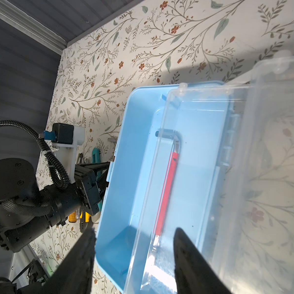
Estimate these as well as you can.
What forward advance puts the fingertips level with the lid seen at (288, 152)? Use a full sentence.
In the pointing direction, the distance still to close between the jaws and the lid seen at (288, 152) is 9.9 centimeters.

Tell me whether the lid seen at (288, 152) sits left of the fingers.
no

